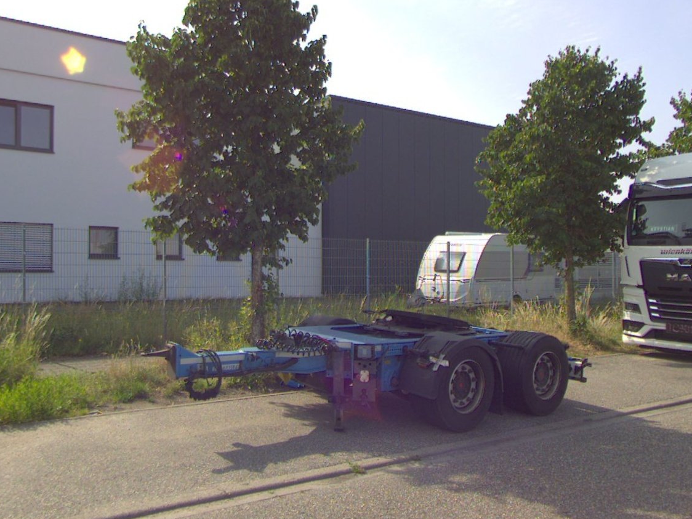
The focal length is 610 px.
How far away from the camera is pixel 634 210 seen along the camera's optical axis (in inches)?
481

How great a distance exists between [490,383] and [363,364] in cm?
141

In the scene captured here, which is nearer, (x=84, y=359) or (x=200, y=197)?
(x=200, y=197)

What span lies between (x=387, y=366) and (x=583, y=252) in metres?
7.98

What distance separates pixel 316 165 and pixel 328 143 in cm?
61

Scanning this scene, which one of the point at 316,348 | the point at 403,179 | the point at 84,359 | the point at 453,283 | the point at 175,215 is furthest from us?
the point at 403,179

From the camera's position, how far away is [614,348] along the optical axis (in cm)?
1234

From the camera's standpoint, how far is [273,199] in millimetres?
8407

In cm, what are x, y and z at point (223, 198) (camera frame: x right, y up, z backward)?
(-160, 76, -778)

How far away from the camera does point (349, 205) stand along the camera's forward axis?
26829 millimetres

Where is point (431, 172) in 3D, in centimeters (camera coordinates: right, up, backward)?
(403, 407, -3003)

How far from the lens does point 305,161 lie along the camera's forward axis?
343 inches

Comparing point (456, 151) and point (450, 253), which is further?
point (456, 151)

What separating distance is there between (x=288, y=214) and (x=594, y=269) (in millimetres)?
18905

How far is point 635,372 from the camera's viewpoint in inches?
389

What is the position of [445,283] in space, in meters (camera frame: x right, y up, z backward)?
(3.02, -0.71, -19.24)

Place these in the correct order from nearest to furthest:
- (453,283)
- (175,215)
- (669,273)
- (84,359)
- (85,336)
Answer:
(175,215), (84,359), (85,336), (669,273), (453,283)

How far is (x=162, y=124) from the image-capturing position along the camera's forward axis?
800 cm

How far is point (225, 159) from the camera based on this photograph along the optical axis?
8.16 m

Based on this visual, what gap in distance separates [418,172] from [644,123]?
16669 mm

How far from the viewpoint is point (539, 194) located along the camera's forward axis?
42.0 ft

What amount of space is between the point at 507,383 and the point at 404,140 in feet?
75.8

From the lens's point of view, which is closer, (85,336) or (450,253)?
(85,336)
